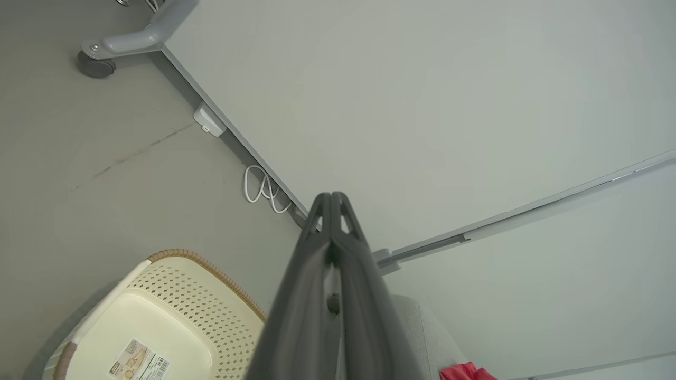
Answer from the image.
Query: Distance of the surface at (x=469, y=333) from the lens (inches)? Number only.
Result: 46.2
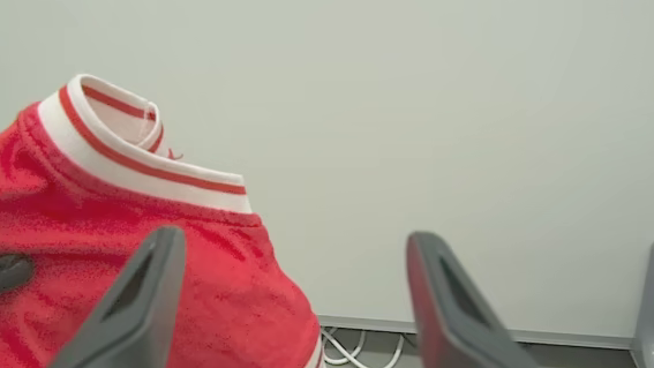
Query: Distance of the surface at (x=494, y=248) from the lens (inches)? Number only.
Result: 30.9
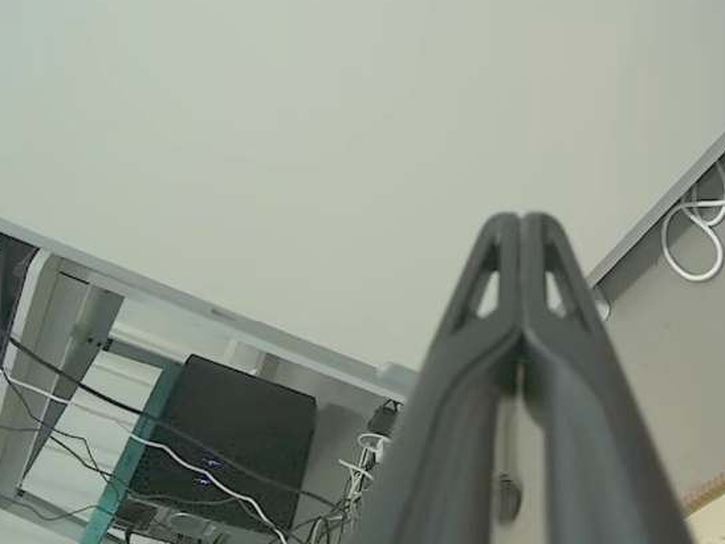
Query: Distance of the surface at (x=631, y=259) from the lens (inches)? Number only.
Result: 37.9
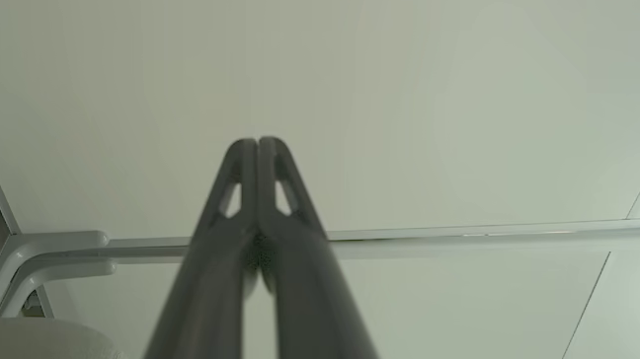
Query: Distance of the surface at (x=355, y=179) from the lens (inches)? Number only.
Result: 34.9
